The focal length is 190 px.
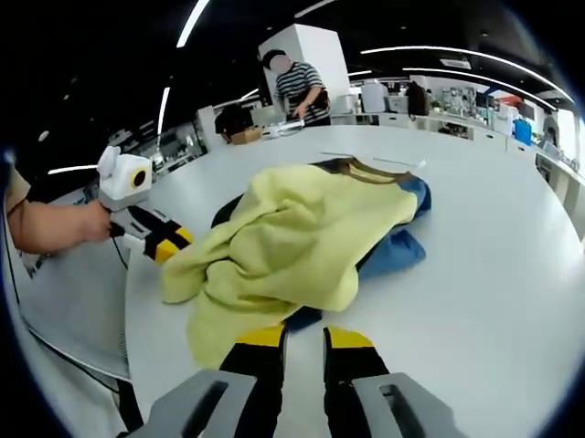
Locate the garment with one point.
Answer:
(301, 232)

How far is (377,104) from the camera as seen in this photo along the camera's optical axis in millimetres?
1816

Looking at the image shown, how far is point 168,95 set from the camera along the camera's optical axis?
10.168 feet

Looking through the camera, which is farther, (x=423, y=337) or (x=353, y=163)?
(x=353, y=163)

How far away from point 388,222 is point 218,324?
0.162 metres

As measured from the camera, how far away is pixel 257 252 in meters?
0.169

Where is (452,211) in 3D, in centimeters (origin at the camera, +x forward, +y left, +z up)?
(19.7, -20.3, 3.4)

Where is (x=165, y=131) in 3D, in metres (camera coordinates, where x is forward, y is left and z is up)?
(3.930, 3.821, 3.007)

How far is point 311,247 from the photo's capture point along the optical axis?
0.460ft

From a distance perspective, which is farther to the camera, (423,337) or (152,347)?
(152,347)

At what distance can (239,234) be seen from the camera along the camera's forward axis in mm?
185

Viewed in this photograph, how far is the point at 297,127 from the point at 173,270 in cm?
119.6

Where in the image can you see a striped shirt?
(296,82)

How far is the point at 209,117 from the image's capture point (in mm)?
4306

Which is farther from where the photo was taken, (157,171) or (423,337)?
(157,171)

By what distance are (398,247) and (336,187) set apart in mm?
175

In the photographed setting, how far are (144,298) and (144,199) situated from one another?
145 millimetres

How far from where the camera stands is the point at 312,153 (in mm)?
539

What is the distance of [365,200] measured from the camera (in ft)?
0.816
